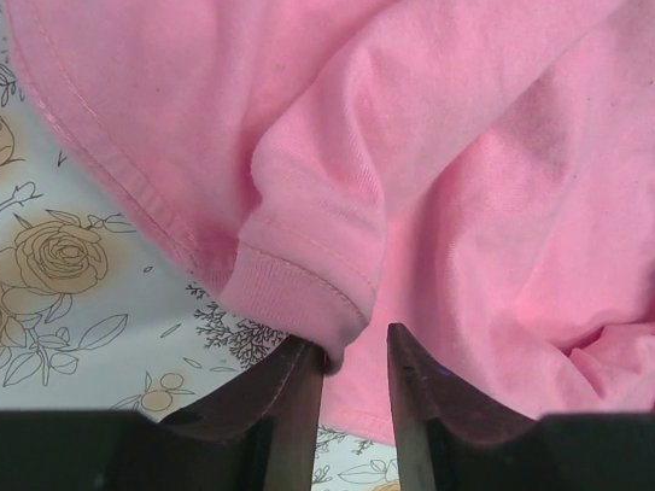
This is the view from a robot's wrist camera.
Distance from the claw tips to the garment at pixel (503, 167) is estimated at 2.9in.
